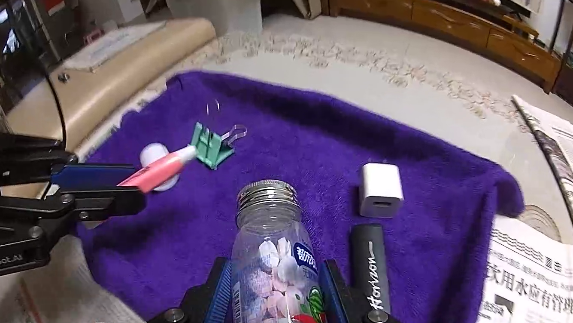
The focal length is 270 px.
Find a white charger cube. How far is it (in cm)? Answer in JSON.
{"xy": [381, 183], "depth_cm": 16.4}
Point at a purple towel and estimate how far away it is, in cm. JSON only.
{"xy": [314, 141], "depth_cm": 22.8}
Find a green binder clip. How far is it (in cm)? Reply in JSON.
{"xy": [214, 149], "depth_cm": 21.8}
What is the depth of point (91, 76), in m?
0.34
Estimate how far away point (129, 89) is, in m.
0.34
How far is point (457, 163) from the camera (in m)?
0.17
